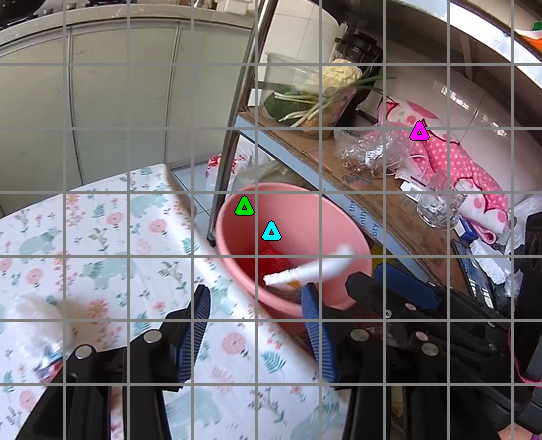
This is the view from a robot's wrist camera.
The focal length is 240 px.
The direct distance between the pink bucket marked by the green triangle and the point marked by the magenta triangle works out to 50.9 cm.
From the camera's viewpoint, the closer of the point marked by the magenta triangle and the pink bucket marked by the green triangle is the pink bucket marked by the green triangle.
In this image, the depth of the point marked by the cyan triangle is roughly 44.2 cm.
